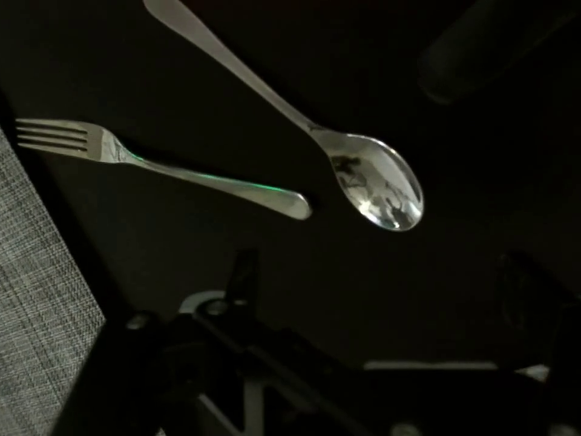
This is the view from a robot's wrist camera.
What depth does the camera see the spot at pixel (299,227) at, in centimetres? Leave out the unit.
24
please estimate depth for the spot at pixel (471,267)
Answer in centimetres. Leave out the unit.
22
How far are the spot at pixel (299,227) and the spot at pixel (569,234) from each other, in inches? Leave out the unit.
5
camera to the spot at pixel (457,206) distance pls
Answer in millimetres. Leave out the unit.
212
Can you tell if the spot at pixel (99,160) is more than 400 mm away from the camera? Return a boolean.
false
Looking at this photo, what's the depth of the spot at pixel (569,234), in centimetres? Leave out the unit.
20
